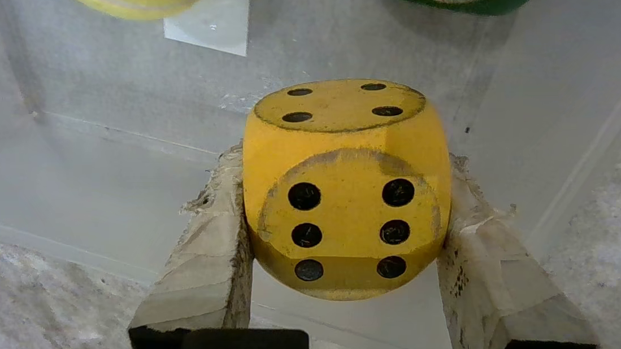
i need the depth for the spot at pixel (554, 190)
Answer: 170 millimetres
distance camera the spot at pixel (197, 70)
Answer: 185 millimetres
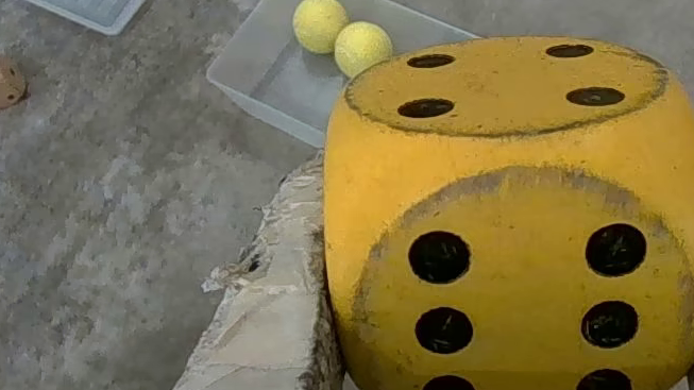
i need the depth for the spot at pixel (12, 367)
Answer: 787 millimetres
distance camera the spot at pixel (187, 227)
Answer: 807 millimetres
